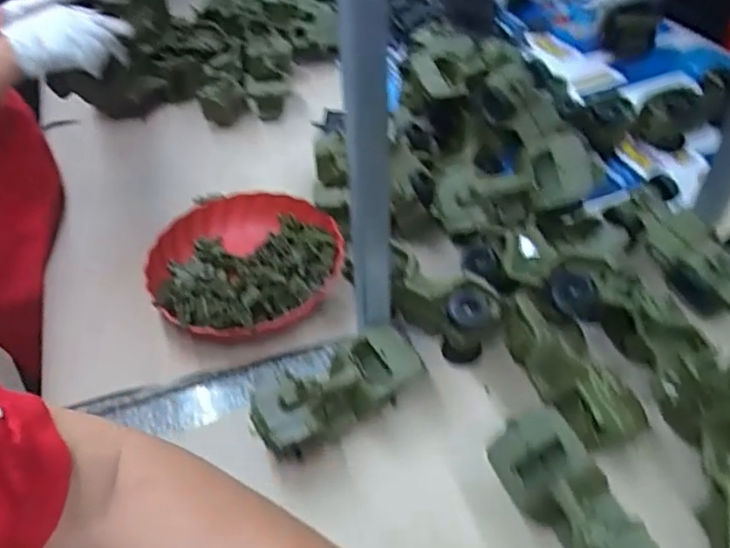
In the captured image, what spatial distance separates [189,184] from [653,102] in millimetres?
784

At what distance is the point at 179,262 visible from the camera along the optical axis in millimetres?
810

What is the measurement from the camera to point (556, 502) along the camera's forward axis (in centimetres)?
54.4

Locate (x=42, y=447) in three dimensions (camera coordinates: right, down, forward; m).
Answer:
(-0.143, 0.077, 0.268)

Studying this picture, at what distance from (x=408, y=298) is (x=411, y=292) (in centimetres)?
1.2

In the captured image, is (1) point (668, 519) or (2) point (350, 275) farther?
(2) point (350, 275)

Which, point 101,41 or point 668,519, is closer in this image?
point 668,519

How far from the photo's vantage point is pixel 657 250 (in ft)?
2.544

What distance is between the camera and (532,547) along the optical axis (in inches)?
22.44

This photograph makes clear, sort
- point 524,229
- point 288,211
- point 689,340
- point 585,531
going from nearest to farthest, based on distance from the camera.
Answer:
point 585,531 < point 689,340 < point 524,229 < point 288,211

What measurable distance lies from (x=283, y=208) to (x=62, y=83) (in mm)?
336

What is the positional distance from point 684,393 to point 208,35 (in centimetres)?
100.1

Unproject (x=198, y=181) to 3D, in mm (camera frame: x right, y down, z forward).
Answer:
(-310, -171, 1139)

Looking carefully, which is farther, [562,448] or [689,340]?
[689,340]

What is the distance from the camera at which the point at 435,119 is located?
929 mm

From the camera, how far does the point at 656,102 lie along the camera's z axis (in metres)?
0.965

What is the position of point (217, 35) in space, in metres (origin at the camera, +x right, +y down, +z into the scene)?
(-0.287, -0.463, 1.193)

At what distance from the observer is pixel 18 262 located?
81.0cm

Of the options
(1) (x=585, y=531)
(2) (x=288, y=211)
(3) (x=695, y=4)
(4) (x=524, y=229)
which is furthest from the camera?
(3) (x=695, y=4)

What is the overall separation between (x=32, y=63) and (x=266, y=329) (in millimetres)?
448

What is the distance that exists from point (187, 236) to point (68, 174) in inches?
19.26

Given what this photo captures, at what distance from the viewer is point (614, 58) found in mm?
1250

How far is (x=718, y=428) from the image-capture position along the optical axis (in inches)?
21.88
